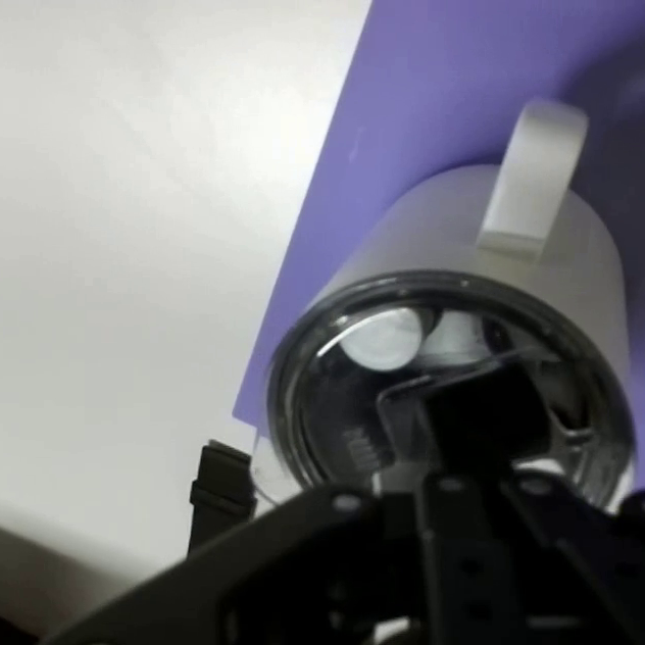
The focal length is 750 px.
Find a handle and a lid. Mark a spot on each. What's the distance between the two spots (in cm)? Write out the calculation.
Handle: pixel (542, 154), depth ~ 15.8 cm
Lid: pixel (438, 376), depth ~ 17.6 cm
Offset in the image plane ~ 5.0 cm
Depth offset = 17.6 - 15.8 = 1.8 cm
Total distance = sqrt(offset in the image plane**2 + depth offset**2) = sqrt(5.0**2 + 1.8**2) = 5.3 cm
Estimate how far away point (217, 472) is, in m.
0.339
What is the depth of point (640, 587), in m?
0.095
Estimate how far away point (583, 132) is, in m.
0.161
